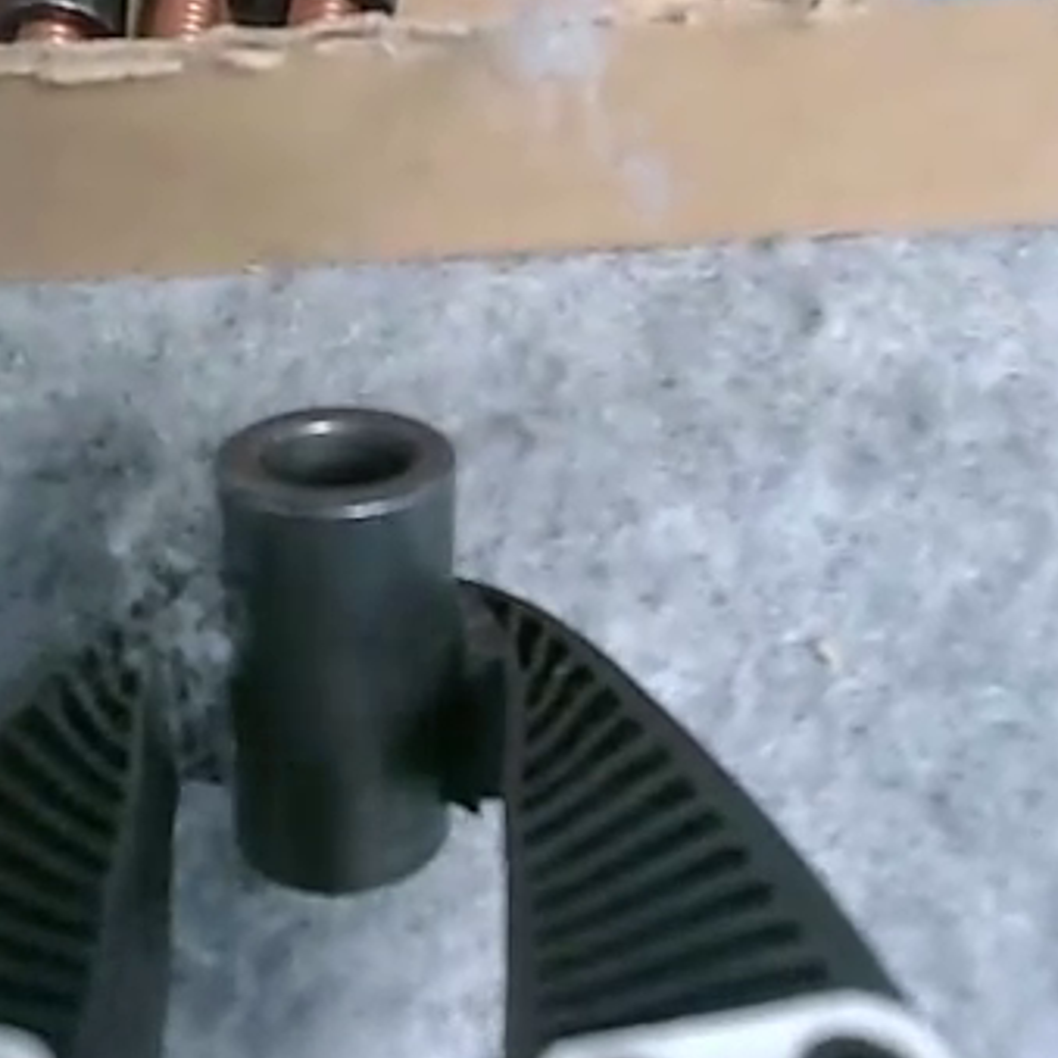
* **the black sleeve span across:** 1.8 centimeters
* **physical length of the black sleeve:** 3.9 centimeters
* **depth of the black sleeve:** 10.5 centimeters
